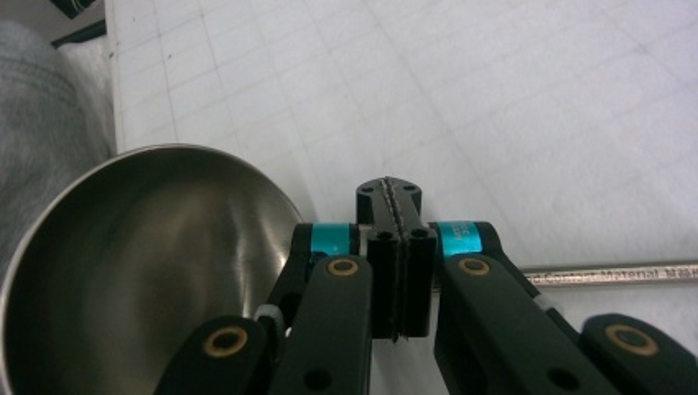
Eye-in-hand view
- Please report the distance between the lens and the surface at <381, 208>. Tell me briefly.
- It's about 8.5 cm away.
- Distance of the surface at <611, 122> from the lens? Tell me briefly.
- It's 11.0 cm away.
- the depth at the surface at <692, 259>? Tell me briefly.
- About 9.1 cm from the camera.
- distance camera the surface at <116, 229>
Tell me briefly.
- It's about 9.2 cm away.
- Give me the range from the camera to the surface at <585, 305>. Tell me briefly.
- I'd estimate 9.2 cm.
